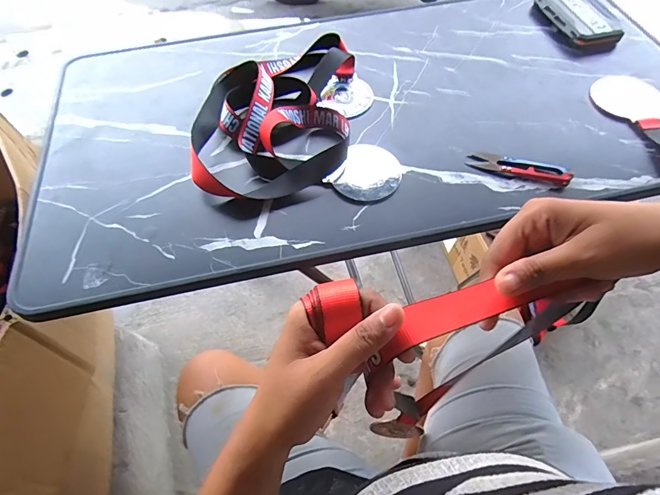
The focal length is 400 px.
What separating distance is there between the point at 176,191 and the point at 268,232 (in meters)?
0.115

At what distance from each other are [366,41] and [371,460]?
869 millimetres

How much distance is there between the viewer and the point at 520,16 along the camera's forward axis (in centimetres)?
58.7

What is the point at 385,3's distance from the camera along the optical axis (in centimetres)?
209.6

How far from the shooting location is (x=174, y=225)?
39.5cm

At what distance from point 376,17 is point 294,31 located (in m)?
0.126

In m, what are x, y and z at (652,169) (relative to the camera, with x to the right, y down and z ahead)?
(0.345, -0.083, 0.423)

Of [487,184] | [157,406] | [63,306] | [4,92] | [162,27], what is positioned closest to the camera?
[63,306]

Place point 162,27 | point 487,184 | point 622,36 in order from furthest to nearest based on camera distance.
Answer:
point 162,27 → point 622,36 → point 487,184

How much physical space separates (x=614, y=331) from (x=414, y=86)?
0.979m

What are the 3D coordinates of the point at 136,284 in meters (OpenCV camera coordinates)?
(-0.174, 0.033, 0.358)

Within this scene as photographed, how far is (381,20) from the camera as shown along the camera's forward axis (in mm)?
586

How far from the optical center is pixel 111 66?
1.751 ft

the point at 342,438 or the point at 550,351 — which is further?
the point at 550,351

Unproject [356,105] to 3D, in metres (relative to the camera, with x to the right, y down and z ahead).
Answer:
(0.032, -0.173, 0.481)

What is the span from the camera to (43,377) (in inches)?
17.87

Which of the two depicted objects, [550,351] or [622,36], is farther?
[550,351]

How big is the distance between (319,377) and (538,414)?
426 millimetres

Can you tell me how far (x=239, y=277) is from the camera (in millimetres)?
368

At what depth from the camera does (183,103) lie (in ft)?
1.595

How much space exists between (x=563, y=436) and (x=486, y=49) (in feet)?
1.695

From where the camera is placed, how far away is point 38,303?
0.346m

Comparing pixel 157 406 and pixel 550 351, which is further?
pixel 550 351
